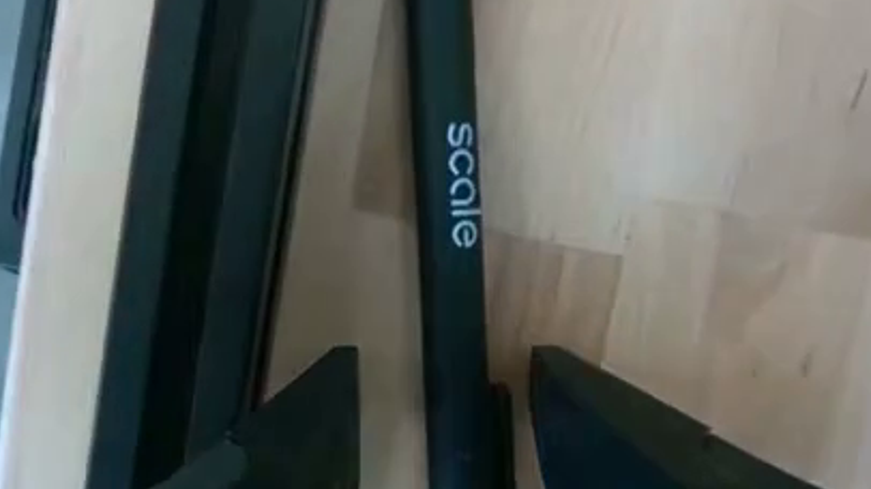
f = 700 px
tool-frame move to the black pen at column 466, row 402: Right by 0.3 cm, down by 0.1 cm, back by 0.5 cm
